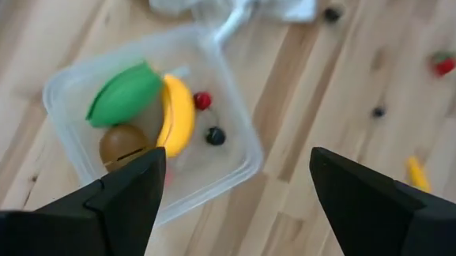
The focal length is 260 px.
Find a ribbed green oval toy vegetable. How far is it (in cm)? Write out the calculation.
Pixel: (132, 89)
Opposite edges: (91, 125), (153, 71)
Span in pixels = sqrt((153 - 91)^2 + (125 - 71)^2) = 82 px
Actual span ≈ 8.7 cm
Distance from the camera = focal length * actual span / span in pixels = 260 * 8.7 / 82 = 27.6 cm
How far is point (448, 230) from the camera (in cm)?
5.1
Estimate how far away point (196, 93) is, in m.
0.325
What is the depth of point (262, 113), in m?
0.348
